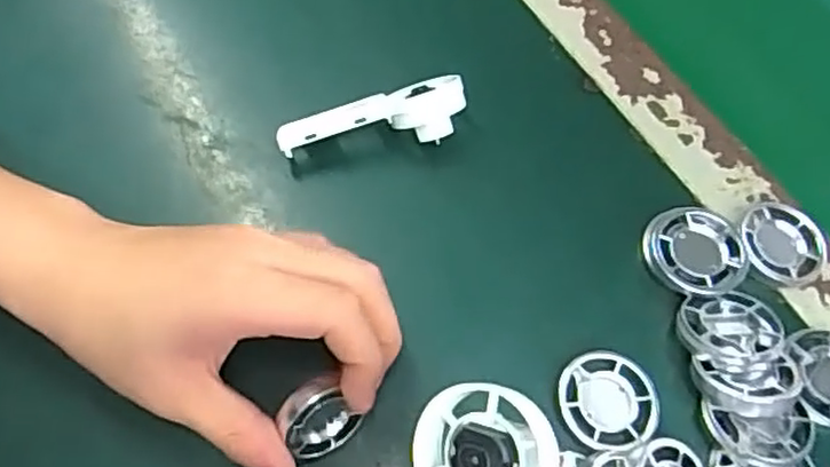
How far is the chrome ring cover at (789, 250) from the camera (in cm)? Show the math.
Edge pixels: (742, 244), (827, 244)
True span ~ 3.9 cm
Apparent span = 827 - 742 = 85 px
Focal length ~ 740 px
Depth = focal length * true span / apparent span = 740 * 3.9 / 85 = 34.0 cm
